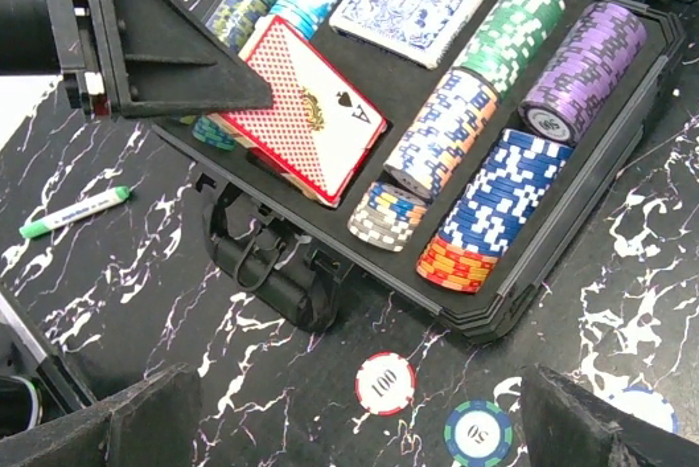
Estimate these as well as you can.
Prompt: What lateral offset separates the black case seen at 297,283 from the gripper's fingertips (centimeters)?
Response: left 5.0 cm

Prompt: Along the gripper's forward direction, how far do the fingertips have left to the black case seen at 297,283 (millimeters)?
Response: 183 mm

